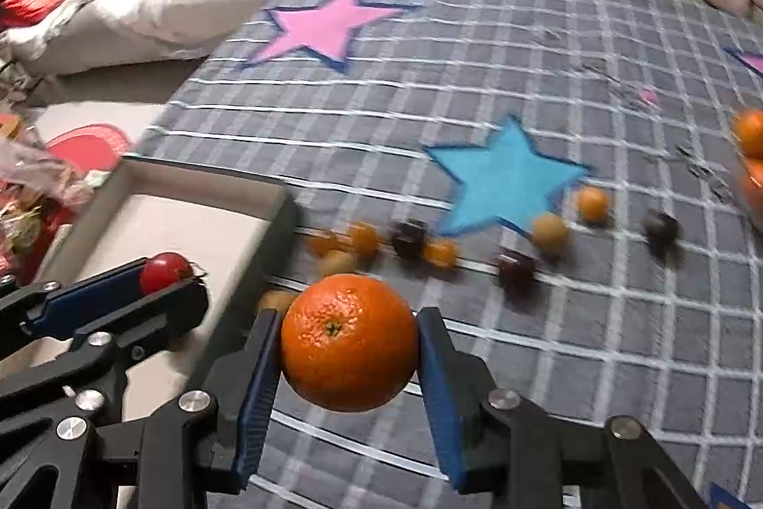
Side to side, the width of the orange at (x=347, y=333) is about 36 millimeters.
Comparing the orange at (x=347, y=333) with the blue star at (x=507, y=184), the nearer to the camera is the orange.
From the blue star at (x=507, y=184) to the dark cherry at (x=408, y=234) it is 89 millimeters.
